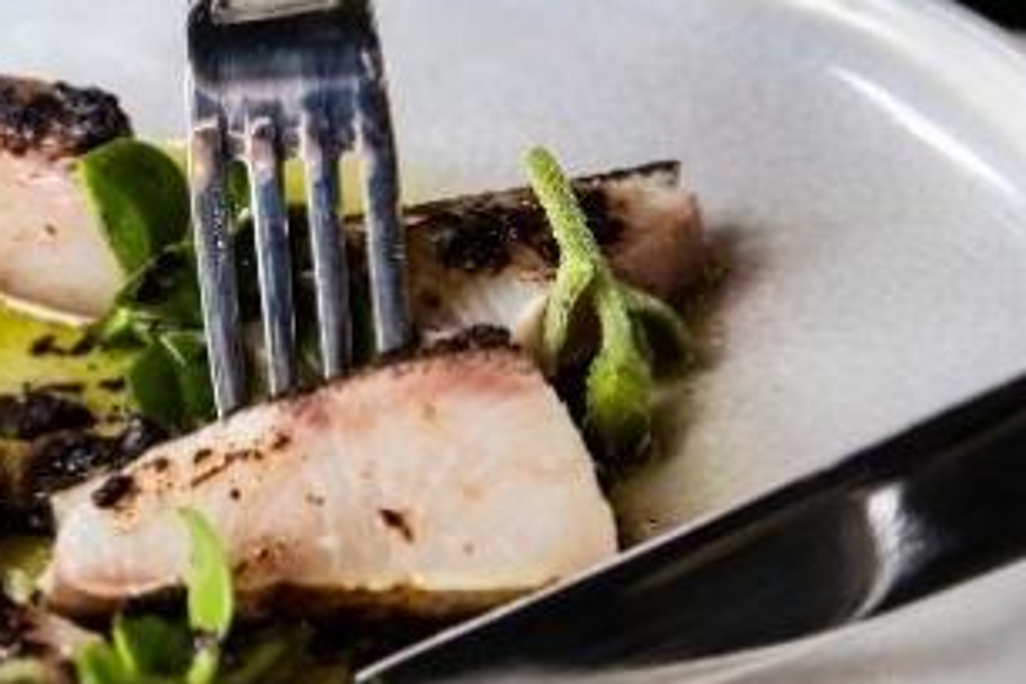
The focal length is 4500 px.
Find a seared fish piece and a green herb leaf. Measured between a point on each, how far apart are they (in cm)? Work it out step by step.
Seared fish piece: pixel (353, 494), depth: about 49.2 cm
Green herb leaf: pixel (618, 326), depth: about 51.5 cm
Offset in the image plane: about 3.7 cm
Depth offset = 51.5 - 49.2 = 2.3 cm
Straight-line distance = sqrt(offset in the image plane^2 + depth offset^2) = sqrt(3.7^2 + 2.3^2) = 4.4 cm
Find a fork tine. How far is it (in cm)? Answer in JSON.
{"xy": [216, 249], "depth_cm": 52.2}
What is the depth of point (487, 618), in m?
0.475
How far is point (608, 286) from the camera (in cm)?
52.0
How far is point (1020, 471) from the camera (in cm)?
46.4
